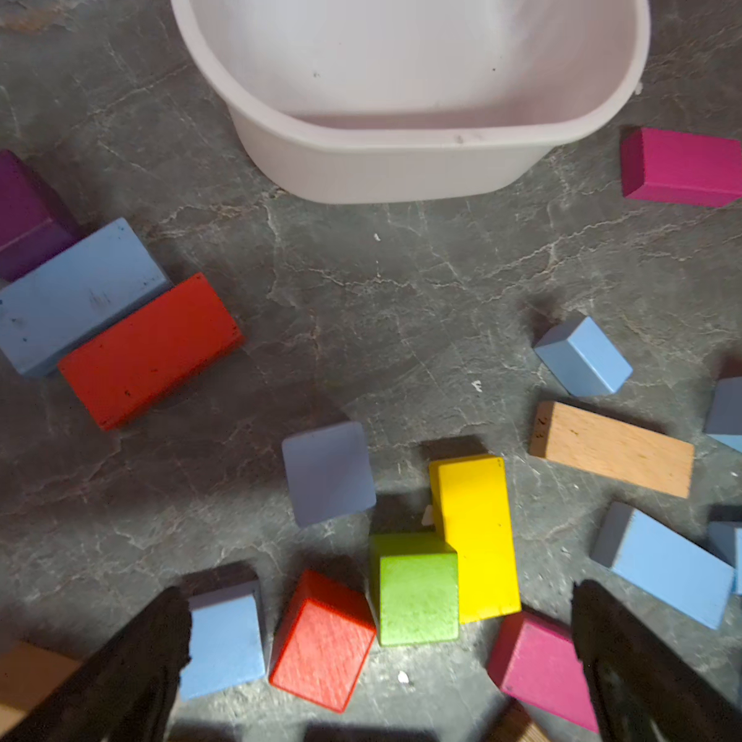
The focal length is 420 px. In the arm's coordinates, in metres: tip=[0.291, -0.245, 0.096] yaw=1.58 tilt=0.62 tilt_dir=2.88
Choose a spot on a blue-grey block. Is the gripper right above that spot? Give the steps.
Blue-grey block: at (54, 310)
Spot straight below the gripper: (343, 519)
Offset right in the image ≈ -0.109 m
Offset up in the image ≈ 0.078 m
Image right, in the arm's axes = (cos(yaw), sin(yaw)) = (cos(1.58), sin(1.58)) = (-0.009, 1.000)
Image up, in the arm's axes = (-sin(yaw), cos(yaw)) = (-1.000, -0.009)
Move = offset right * image right + offset up * image up = -0.109 * (-0.009, 1.000) + 0.078 * (-1.000, -0.009) = (-0.077, -0.110) m
Target = tip + move = (0.291, -0.245) + (-0.077, -0.110) = (0.214, -0.355) m
Distance to move = sqrt((-0.077)^2 + (-0.110)^2) = 0.134 m
Lined up (within 0.02 m)? 0.134 >= 0.02, so no
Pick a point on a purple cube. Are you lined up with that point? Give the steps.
Purple cube: at (8, 220)
Spot straight below the gripper: (343, 519)
Offset right in the image ≈ -0.117 m
Offset up in the image ≈ 0.103 m
Image right, in the arm's axes = (cos(yaw), sin(yaw)) = (cos(1.58), sin(1.58)) = (-0.009, 1.000)
Image up, in the arm's axes = (-sin(yaw), cos(yaw)) = (-1.000, -0.009)
Move = offset right * image right + offset up * image up = -0.117 * (-0.009, 1.000) + 0.103 * (-1.000, -0.009) = (-0.102, -0.118) m
Target = tip + move = (0.291, -0.245) + (-0.102, -0.118) = (0.189, -0.363) m
Distance to move = sqrt((-0.102)^2 + (-0.118)^2) = 0.156 m
Lined up (within 0.02 m)? 0.156 >= 0.02, so no
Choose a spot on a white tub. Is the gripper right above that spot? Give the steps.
White tub: at (388, 99)
Spot straight below the gripper: (343, 519)
Offset right in the image ≈ 0.020 m
Offset up in the image ≈ 0.183 m
Image right, in the arm's axes = (cos(yaw), sin(yaw)) = (cos(1.58), sin(1.58)) = (-0.009, 1.000)
Image up, in the arm's axes = (-sin(yaw), cos(yaw)) = (-1.000, -0.009)
Move = offset right * image right + offset up * image up = 0.020 * (-0.009, 1.000) + 0.183 * (-1.000, -0.009) = (-0.183, 0.018) m
Target = tip + move = (0.291, -0.245) + (-0.183, 0.018) = (0.108, -0.227) m
Distance to move = sqrt((-0.183)^2 + 0.018^2) = 0.184 m
Lined up (within 0.02 m)? 0.184 >= 0.02, so no
